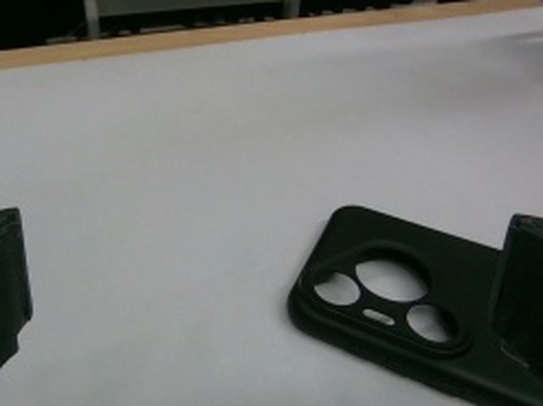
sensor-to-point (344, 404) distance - 16 cm
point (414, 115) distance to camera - 34 cm
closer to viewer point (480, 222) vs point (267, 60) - point (480, 222)
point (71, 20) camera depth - 162 cm
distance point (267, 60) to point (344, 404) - 30 cm
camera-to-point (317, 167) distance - 28 cm
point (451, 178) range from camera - 28 cm
